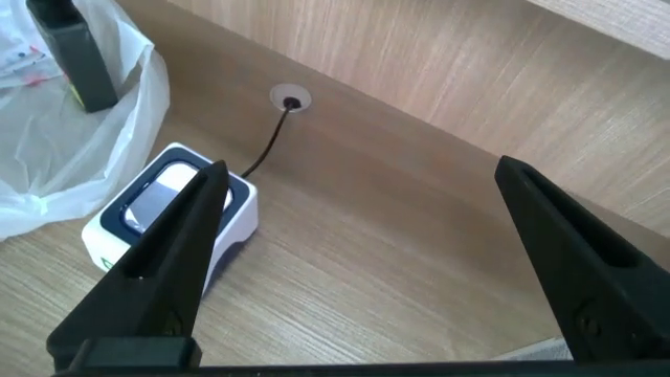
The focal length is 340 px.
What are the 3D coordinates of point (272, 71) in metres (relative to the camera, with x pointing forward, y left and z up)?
(0.499, 0.086, 0.167)

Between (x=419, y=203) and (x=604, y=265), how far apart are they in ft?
1.11

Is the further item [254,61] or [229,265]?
[254,61]

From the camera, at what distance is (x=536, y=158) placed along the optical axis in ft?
1.55

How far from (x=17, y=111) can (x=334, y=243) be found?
0.36 meters

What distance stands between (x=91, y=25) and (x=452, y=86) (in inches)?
16.35

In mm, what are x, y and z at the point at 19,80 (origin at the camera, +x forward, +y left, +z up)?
(387, 351, 120)

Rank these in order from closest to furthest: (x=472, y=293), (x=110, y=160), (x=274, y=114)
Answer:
(x=110, y=160) → (x=472, y=293) → (x=274, y=114)

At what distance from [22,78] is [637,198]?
768 millimetres

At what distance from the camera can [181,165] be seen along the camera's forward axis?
0.29 meters

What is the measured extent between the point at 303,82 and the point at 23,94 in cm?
32.6

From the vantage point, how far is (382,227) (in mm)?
379

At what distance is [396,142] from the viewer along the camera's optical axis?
18.24 inches

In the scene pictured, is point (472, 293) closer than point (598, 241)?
No

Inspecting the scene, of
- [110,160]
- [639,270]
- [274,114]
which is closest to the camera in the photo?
[639,270]

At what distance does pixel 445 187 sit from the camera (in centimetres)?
43.4

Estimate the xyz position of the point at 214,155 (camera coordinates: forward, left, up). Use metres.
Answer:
(0.390, 0.133, 0.036)

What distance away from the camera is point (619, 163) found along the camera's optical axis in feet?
1.41

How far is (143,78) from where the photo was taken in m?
0.31

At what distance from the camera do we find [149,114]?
0.32 m

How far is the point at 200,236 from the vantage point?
9.2 cm

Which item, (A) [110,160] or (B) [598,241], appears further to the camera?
(A) [110,160]

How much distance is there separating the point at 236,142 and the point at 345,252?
18.4 cm
